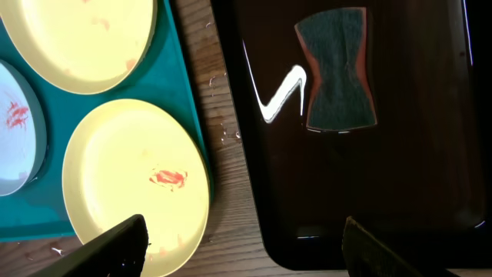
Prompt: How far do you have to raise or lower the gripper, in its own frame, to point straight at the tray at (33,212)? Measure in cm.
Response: 17.0 cm down

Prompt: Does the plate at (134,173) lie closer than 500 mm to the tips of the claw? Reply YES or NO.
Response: YES

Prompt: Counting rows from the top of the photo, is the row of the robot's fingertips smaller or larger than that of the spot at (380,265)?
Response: smaller

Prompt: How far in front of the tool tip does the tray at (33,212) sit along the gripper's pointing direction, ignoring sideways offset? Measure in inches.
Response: about 7.8 in

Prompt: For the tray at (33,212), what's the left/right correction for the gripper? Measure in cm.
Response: 29.8 cm left

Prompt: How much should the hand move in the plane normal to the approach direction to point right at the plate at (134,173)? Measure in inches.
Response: 4.8 in left, then 3.2 in down

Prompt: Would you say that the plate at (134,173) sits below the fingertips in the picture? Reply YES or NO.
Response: NO

